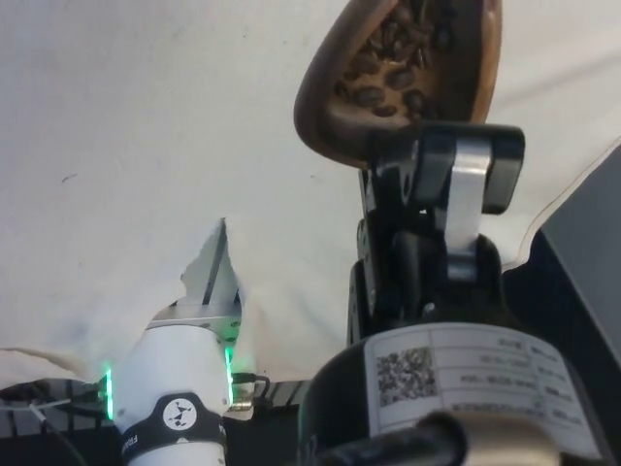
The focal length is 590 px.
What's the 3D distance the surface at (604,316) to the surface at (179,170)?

116.7 centimetres

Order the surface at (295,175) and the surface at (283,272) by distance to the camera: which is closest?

the surface at (295,175)

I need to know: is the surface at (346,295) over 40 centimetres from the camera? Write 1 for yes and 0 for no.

1

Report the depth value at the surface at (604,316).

136.9 centimetres

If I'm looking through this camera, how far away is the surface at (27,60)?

43.2 centimetres

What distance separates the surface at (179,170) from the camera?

55.1 centimetres

